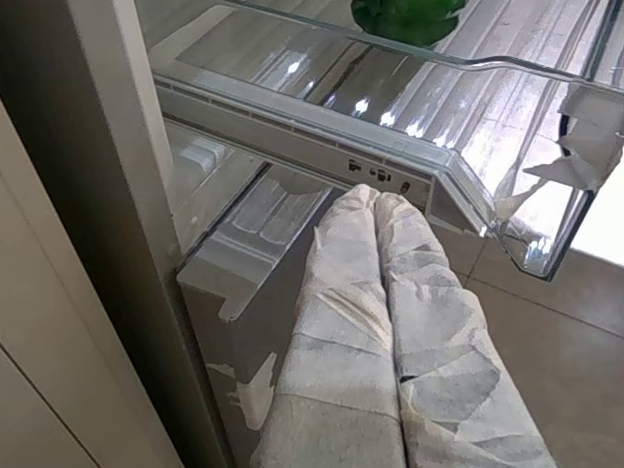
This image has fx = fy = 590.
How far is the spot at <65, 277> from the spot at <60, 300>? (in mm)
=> 26 millimetres
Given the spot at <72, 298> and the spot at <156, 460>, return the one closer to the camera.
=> the spot at <72, 298>
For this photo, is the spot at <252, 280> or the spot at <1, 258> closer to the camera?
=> the spot at <1, 258>
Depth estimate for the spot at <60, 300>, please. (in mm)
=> 462 millimetres
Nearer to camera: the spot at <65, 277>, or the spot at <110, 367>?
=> the spot at <65, 277>
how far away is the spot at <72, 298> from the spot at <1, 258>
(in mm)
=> 68 millimetres
